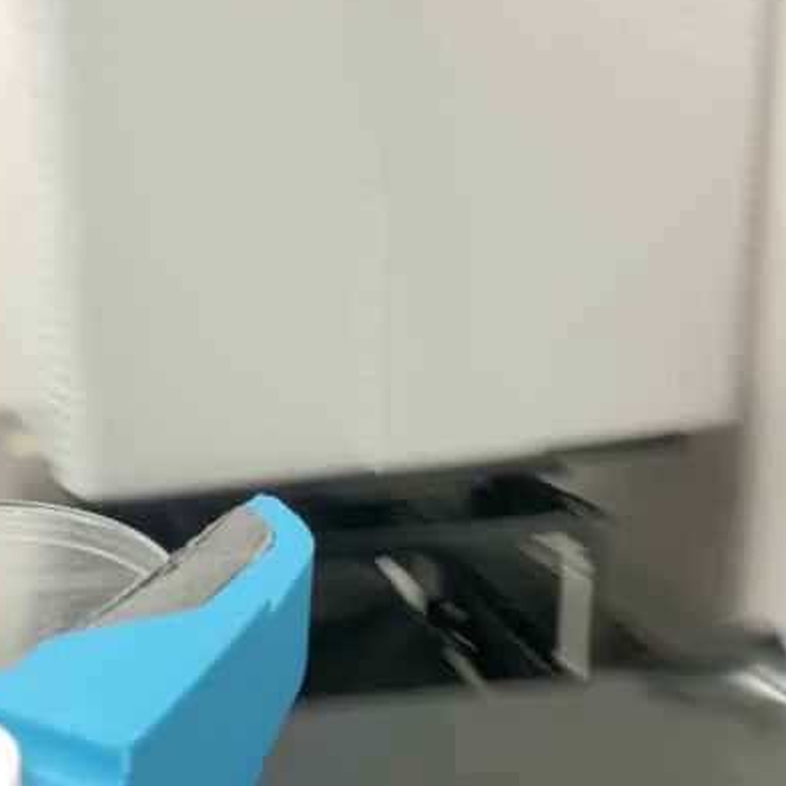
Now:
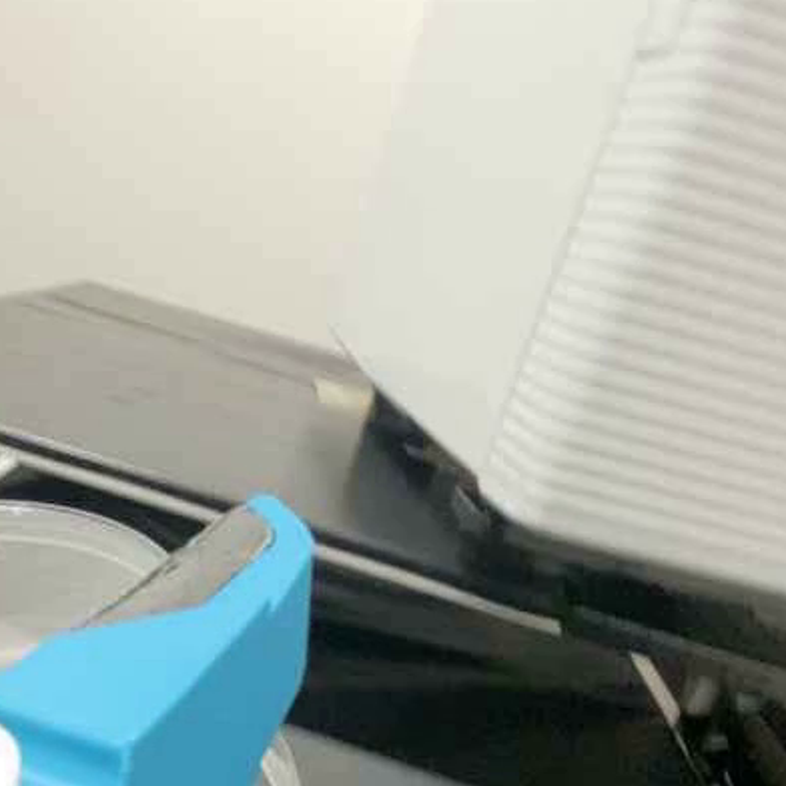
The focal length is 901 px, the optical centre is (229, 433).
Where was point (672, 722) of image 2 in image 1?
[414, 606]
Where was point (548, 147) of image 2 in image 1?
[8, 184]
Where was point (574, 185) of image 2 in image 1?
[20, 212]
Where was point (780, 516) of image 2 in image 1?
[278, 418]
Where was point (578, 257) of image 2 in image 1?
[34, 271]
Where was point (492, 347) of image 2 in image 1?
[36, 363]
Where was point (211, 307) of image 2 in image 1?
out of view
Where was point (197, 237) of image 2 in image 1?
out of view
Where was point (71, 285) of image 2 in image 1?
out of view
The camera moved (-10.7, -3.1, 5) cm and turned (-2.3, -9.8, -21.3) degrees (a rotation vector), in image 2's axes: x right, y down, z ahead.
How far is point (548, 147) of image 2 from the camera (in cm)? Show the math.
Match in image 1: (8, 184)
Lens distortion: small
Corrected for the turn = (8, 184) rotated by (2.3, 9.8, 21.3) degrees = (272, 115)
Shift in x = 272 − 548 = -276 px
Pixels from centre = 272 − 229 = 43 px
Depth = (focal length × move right − pixels from centre × move ahead) ÷ shift = (901 × (-10.7) − 43 × 5) ÷ (-276) = (-9640.7 − 215) ÷ (-276) = -9855.7 ÷ (-276) = 35.7 cm
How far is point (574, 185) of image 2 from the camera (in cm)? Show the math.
Match in image 1: (20, 212)
Lens distortion: small
Corrected for the turn = (20, 212) rotated by (2.3, 9.8, 21.3) degrees = (273, 145)
Shift in x = 273 − 574 = -301 px
Pixels from centre = 273 − 229 = 44 px
Depth = (focal length × move right − pixels from centre × move ahead) ÷ shift = (901 × (-10.7) − 44 × 5) ÷ (-301) = (-9640.7 − 220) ÷ (-301) = -9860.7 ÷ (-301) = 32.8 cm
